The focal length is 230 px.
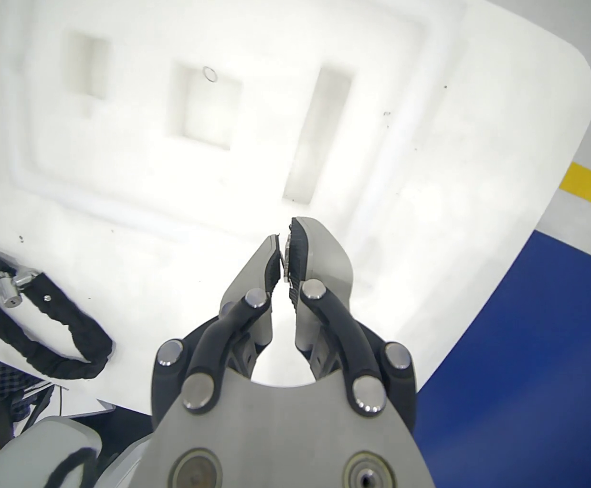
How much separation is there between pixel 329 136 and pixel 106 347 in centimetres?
37.9

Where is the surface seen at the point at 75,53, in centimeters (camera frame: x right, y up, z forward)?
(-16.1, 13.9, 14.2)

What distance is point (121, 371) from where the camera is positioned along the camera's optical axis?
1.090 ft

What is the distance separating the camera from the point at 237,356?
7.3 centimetres

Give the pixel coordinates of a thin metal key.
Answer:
[283,265]

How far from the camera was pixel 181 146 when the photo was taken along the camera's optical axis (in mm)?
169

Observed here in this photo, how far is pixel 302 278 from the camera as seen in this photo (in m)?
0.102

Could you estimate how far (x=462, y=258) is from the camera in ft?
0.763

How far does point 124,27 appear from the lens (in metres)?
0.136

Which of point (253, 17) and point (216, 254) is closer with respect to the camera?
point (253, 17)

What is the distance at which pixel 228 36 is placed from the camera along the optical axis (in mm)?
138

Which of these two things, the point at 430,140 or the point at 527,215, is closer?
the point at 430,140

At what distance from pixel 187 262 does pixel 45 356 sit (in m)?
0.300

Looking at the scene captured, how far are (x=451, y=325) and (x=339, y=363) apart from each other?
10.68 inches

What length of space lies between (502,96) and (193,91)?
242 mm

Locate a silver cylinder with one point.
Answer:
(10,287)

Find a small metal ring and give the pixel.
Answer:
(210, 75)

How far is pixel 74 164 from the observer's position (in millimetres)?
183

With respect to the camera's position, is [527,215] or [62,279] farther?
[62,279]

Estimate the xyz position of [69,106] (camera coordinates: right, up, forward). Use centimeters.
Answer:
(-17.6, 10.7, 15.7)

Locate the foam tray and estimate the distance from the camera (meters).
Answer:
(137, 201), 0.199 meters
